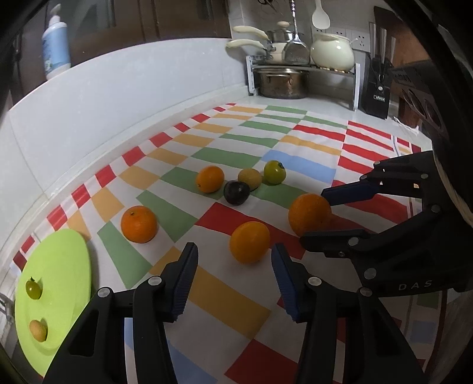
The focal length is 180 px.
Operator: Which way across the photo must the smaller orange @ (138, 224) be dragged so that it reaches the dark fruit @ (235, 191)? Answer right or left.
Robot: right
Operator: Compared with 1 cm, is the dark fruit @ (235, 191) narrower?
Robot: No.
